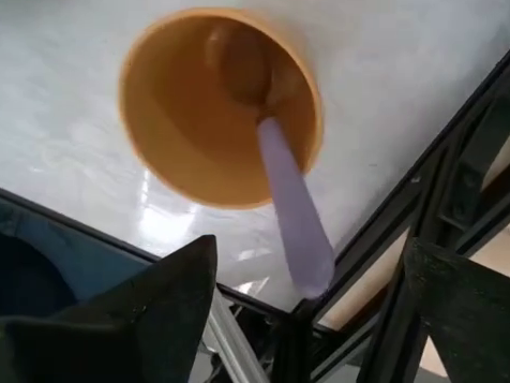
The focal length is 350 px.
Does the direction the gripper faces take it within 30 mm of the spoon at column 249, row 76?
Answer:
no
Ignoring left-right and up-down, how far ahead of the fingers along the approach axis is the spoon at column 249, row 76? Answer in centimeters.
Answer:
13.2 cm
